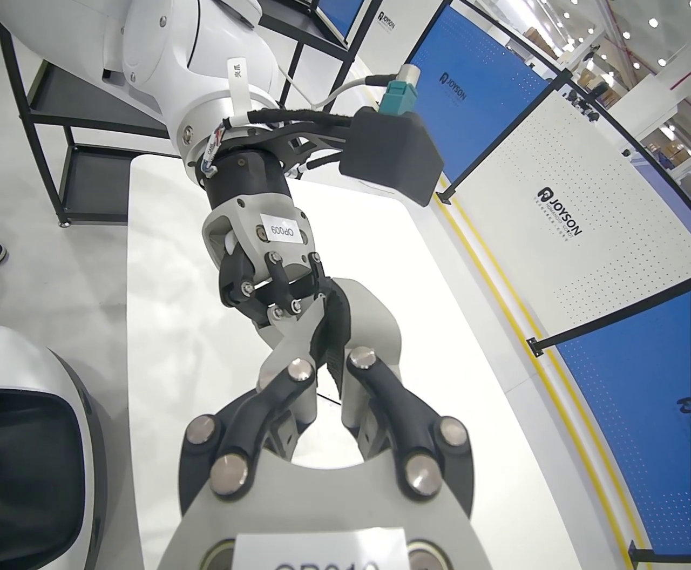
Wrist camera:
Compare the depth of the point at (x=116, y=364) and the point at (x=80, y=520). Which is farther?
The point at (x=116, y=364) is the farther one.
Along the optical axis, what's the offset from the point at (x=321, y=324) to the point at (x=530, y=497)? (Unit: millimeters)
Approximately 306 millimeters.
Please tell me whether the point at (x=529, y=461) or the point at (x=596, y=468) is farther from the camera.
The point at (x=596, y=468), by depth.
